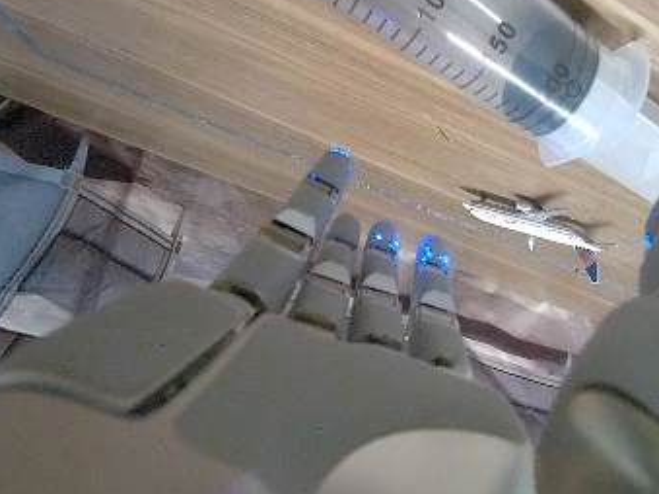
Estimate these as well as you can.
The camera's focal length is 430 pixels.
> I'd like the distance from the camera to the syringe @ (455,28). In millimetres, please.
about 155 millimetres
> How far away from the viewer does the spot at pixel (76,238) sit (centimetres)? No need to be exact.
about 75 centimetres
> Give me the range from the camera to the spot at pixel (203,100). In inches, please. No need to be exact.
about 18 inches
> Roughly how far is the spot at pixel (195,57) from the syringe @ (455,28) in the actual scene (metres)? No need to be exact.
about 0.27 metres
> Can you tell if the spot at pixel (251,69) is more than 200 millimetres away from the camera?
yep
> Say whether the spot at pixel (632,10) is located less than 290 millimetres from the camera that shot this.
yep
